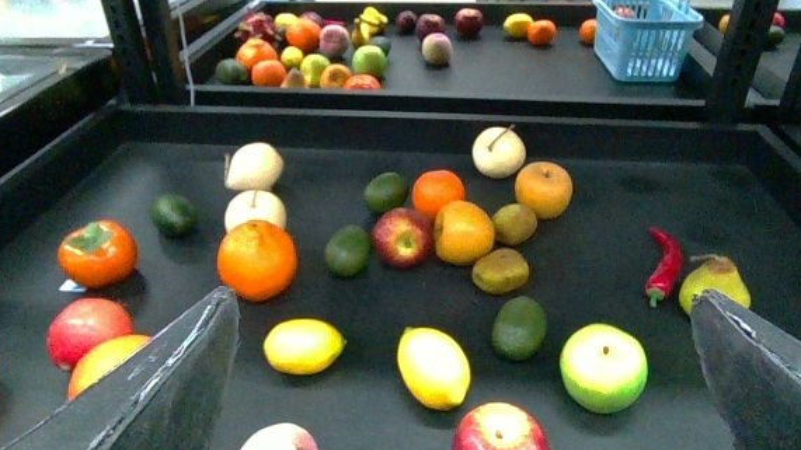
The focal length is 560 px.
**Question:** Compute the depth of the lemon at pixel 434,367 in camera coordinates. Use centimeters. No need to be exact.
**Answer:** roughly 54 cm

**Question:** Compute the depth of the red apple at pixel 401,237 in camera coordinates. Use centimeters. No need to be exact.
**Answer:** roughly 73 cm

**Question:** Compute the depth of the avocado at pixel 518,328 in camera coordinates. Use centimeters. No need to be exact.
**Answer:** roughly 60 cm

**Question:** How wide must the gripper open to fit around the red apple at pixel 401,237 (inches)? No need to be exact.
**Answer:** roughly 3 in

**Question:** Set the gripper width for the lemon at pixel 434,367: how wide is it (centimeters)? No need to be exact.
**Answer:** roughly 7 cm

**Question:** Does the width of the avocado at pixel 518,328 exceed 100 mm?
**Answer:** no

